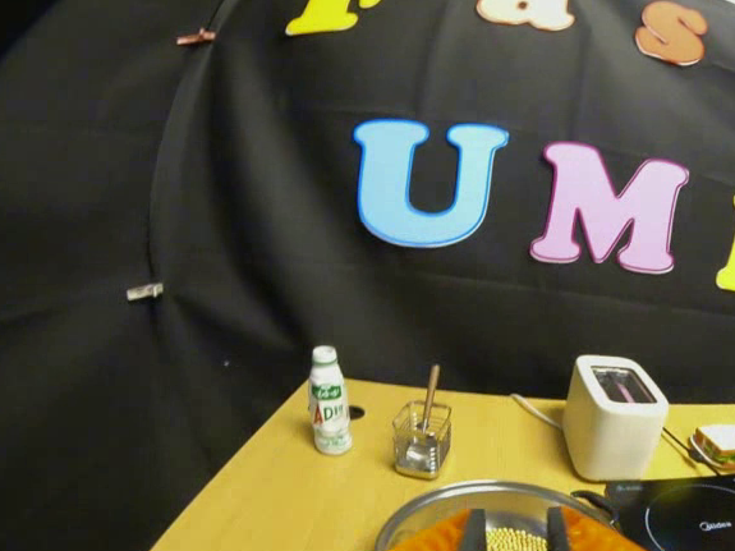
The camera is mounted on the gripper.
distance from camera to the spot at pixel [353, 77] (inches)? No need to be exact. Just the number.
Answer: 35
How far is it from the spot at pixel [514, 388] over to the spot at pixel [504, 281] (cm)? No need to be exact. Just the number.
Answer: 31
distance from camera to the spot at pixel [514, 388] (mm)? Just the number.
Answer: 940
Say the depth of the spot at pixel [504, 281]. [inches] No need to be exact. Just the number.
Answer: 35
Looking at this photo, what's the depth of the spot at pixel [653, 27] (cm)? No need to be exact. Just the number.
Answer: 68
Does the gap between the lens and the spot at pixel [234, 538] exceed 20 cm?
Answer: yes
